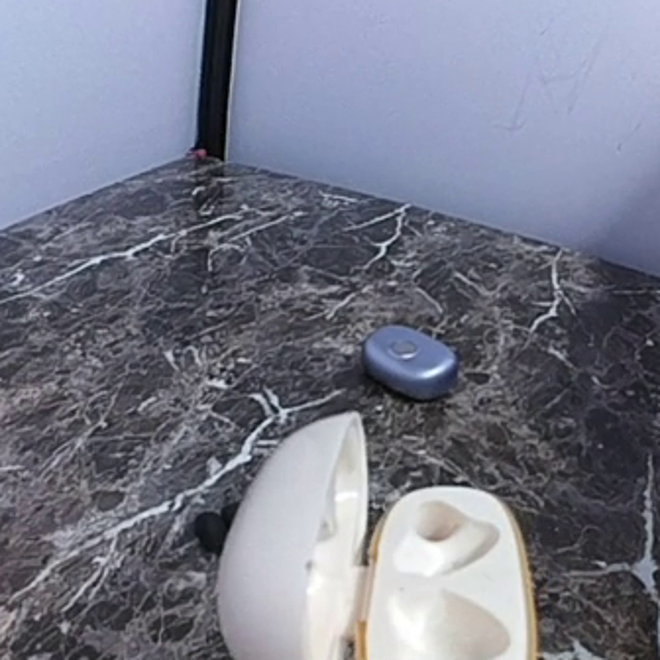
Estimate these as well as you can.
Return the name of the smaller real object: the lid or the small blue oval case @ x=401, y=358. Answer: The lid
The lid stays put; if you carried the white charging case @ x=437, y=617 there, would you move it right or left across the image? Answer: Left
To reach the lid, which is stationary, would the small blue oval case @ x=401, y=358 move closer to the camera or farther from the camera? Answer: Closer
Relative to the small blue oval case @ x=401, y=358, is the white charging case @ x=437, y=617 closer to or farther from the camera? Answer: Closer
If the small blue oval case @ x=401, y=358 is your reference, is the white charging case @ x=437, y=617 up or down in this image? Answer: Down
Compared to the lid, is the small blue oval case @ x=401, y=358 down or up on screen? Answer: Up
